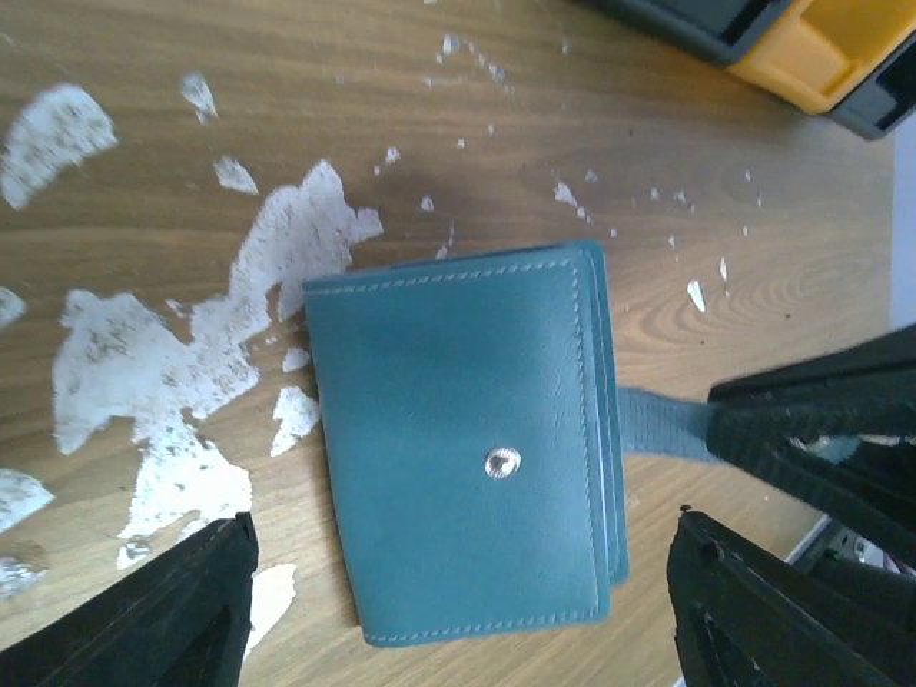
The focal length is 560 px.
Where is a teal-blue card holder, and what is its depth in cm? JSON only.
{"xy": [465, 368], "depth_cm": 14.1}
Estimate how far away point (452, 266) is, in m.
0.136
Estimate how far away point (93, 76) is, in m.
0.115
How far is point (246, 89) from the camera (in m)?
0.135
